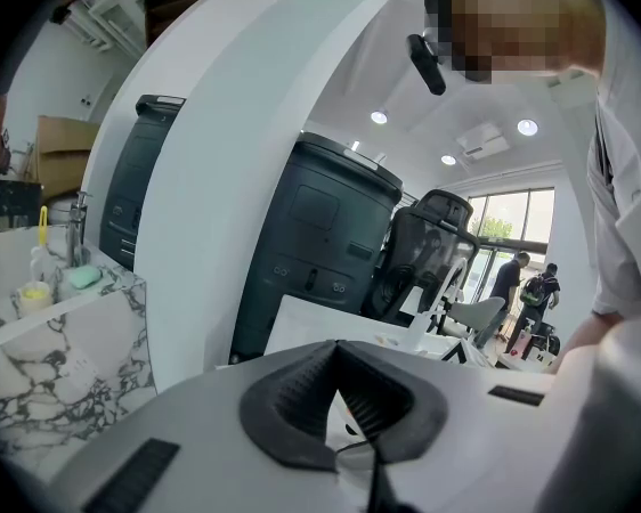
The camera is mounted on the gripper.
Operator: Which is closer: the white chair located at (476, 310), the wide white column located at (205, 196)?
Robot: The wide white column.
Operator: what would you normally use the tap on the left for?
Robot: It's for running water into the sink, e.g. to wash hands or dishes.
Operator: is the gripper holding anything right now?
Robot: No, it doesn't appear to be holding anything.
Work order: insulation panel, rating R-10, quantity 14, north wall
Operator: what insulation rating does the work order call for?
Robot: The work order calls for a rating of R-10.
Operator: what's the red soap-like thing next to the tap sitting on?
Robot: It's green, not red, and it's on the sink counter.
